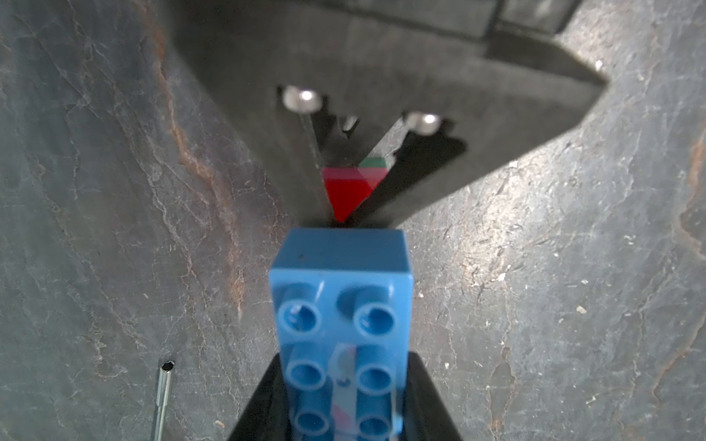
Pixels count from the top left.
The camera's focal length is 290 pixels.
Determine whether the top long blue brick at pixel (341,266) or the spot at pixel (79,229) is closer to the camera. top long blue brick at pixel (341,266)
Is the spot at pixel (627,337) nearer the camera than the spot at pixel (164,141), or is it the reverse? spot at pixel (164,141)
From the camera, how far is the spot at pixel (68,251), in cm? Leave out the unit. 18.4
Find the real distance, not the image one, between the top long blue brick at pixel (341,266) and the spot at pixel (542,226). [cm] Leave out the unit. 14.6
In three-dimensional space, how far apart are the spot at pixel (627,337) and the spot at pixel (79,229), in cm? Leave out the unit. 35.0
Estimate the camera's range to the spot at pixel (542,226). [cm] Leave out the unit. 16.5
Distance of the spot at pixel (130,358) from the lens, in cm? Leave out the unit. 21.6
What distance is the spot at pixel (596,275) from the camera at, in cm? Leave out the unit. 17.5
